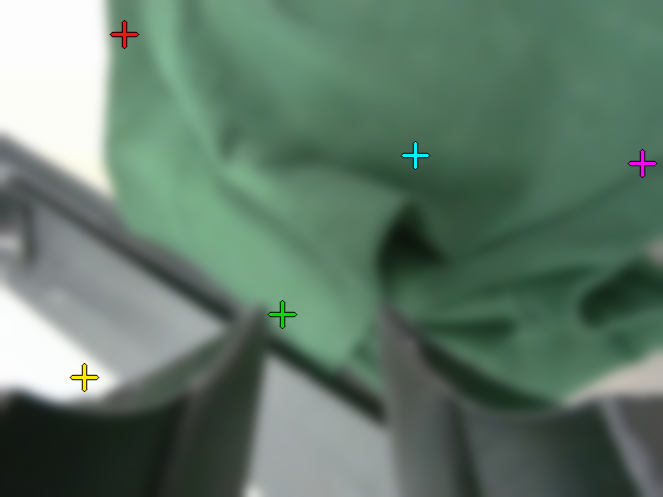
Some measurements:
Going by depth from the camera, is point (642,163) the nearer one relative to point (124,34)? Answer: yes
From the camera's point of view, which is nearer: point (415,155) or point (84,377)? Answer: point (415,155)
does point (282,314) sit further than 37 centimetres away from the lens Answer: no
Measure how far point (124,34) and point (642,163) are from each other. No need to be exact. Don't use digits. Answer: twenty-six centimetres
